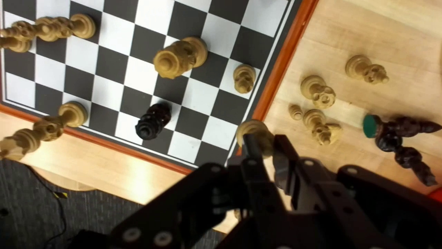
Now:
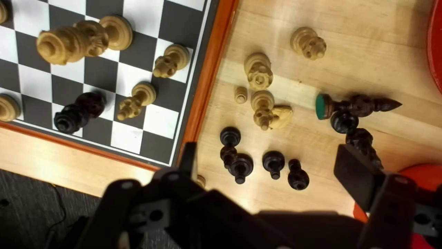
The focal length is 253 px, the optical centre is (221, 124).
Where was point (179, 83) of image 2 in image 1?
[242, 99]
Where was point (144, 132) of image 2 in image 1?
[202, 142]
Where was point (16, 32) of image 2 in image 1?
[100, 47]
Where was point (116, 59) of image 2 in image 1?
[188, 75]
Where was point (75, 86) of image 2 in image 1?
[144, 97]
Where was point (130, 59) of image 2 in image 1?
[200, 75]
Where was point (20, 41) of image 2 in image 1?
[102, 54]
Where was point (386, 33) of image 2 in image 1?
[431, 64]
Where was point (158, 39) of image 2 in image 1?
[229, 59]
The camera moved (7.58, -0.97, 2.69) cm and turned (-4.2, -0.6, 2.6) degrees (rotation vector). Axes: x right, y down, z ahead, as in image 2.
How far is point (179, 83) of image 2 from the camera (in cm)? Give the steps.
In image 1: (242, 99)
Lens distortion: small
With the camera's turn undone = (242, 99) rotated by (4.2, 0.6, -2.6) degrees = (243, 79)
Parallax in x = 243 - 179 = 64 px
Pixels from centre = 243 - 221 = 22 px
Depth = (focal length * move right - pixels from centre * move ahead) / parallax = (253 * 7.58 - 22 * 2.69) / 64 = (1917.74 - 59.18) / 64 = 1858.56 / 64 = 29.0 cm
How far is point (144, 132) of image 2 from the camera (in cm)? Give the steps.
In image 1: (202, 142)
Lens distortion: small
With the camera's turn undone = (202, 142) rotated by (4.2, 0.6, -2.6) degrees = (205, 124)
Parallax in x = 205 - 144 = 61 px
Pixels from centre = 205 - 221 = -16 px
Depth = (focal length * move right - pixels from centre * move ahead) / parallax = (253 * 7.58 - (-16) * 2.69) / 61 = (1917.74 - (-43.04)) / 61 = 1960.78 / 61 = 32.1 cm
